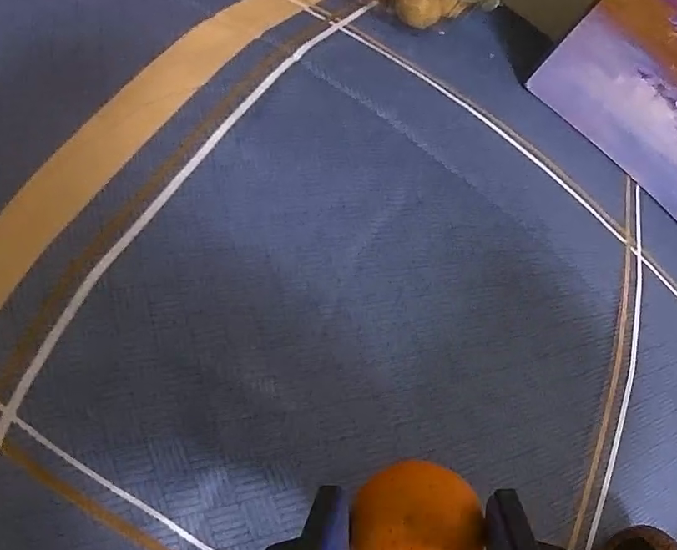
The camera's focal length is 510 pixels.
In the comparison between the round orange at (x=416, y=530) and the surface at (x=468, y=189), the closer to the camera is the round orange at (x=416, y=530).
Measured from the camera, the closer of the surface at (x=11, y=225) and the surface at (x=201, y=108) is the surface at (x=11, y=225).
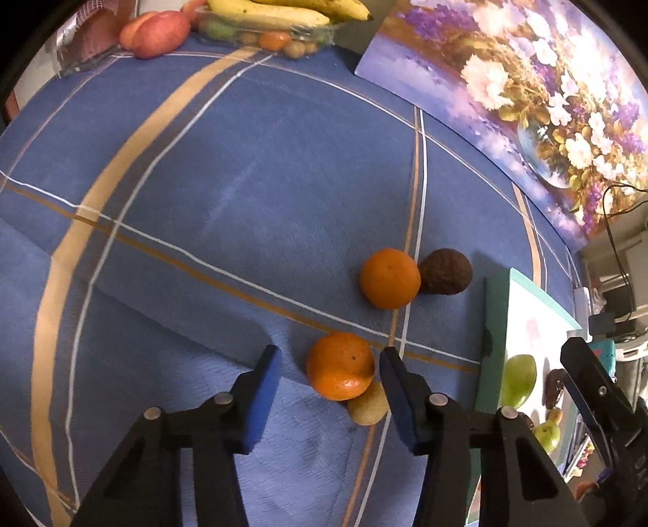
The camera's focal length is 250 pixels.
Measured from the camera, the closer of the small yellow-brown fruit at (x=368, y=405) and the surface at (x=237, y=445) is the surface at (x=237, y=445).
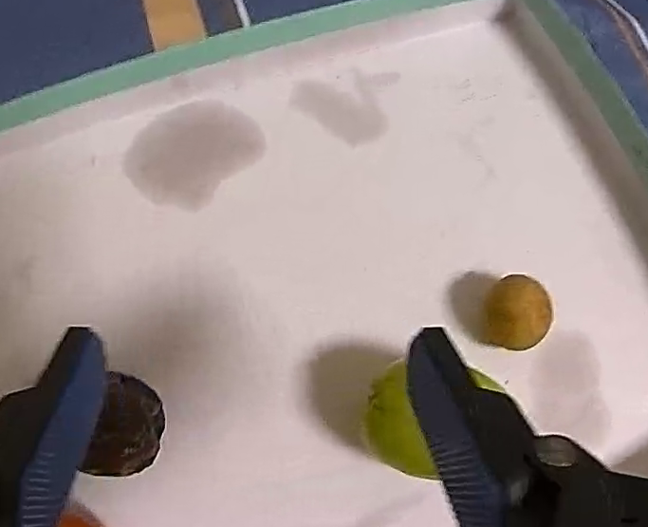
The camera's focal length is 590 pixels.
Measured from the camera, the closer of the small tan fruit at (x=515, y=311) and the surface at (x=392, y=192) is the small tan fruit at (x=515, y=311).
